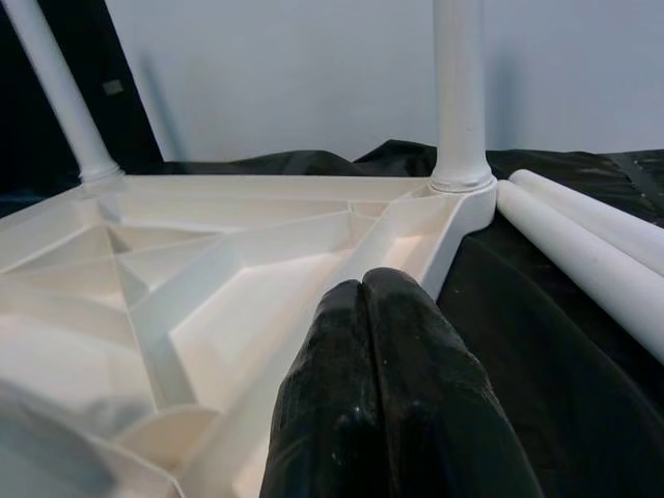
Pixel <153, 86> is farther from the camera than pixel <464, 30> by 18.6 inches.
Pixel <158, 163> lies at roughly 32.5 inches from the camera.
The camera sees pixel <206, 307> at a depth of 11.8 inches.
